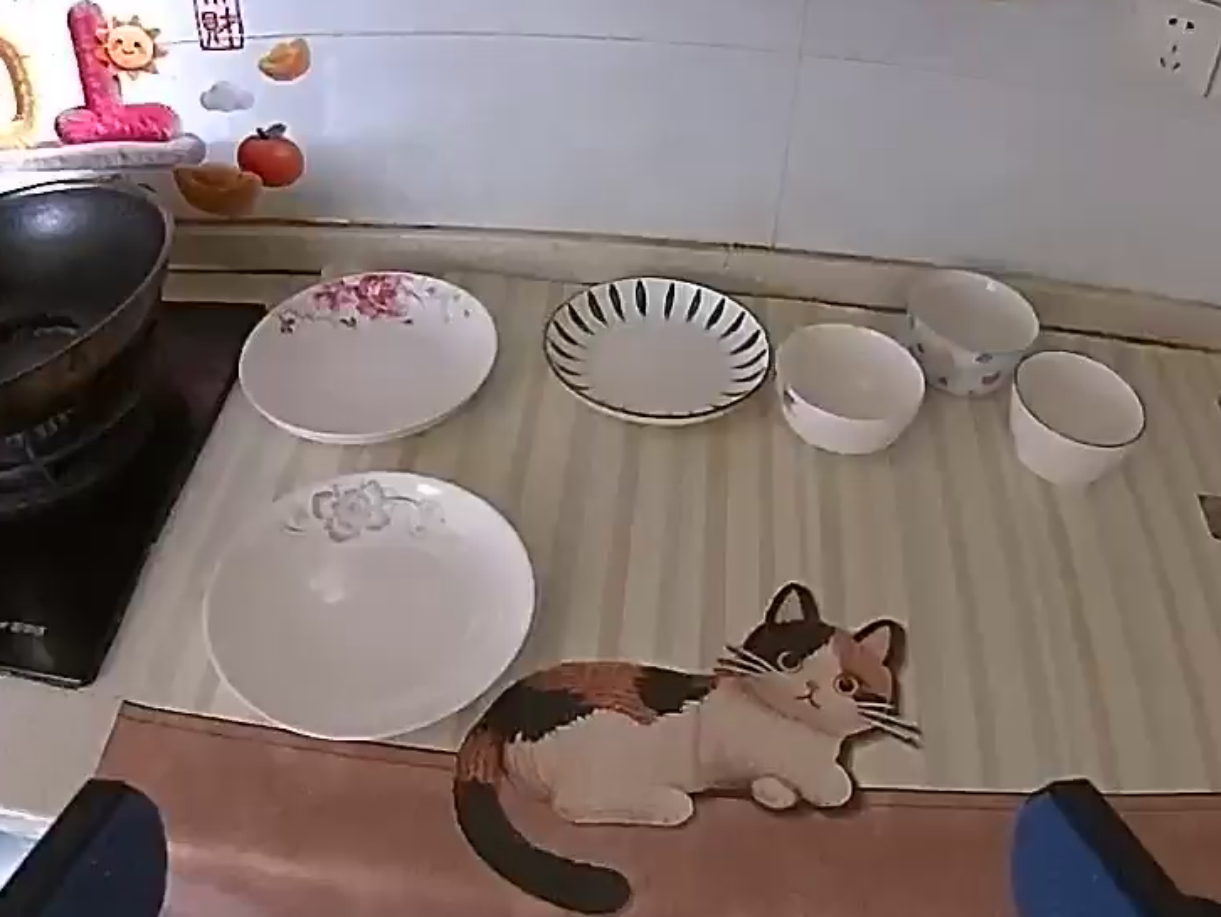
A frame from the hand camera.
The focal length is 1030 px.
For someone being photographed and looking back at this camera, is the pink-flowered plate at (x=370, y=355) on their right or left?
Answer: Right
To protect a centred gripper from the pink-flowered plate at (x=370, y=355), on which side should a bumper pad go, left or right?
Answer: Left
